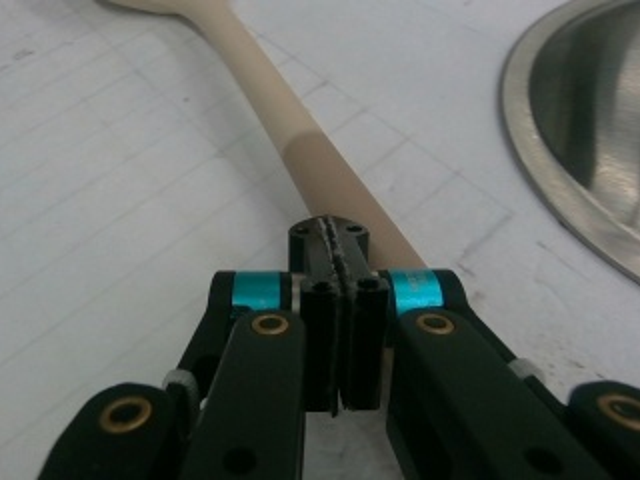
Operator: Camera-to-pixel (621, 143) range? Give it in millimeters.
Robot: 137
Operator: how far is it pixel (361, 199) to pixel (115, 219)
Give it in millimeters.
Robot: 76
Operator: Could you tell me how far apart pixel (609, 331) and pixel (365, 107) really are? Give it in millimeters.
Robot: 96
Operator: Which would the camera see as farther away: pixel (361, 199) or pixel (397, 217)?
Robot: pixel (397, 217)
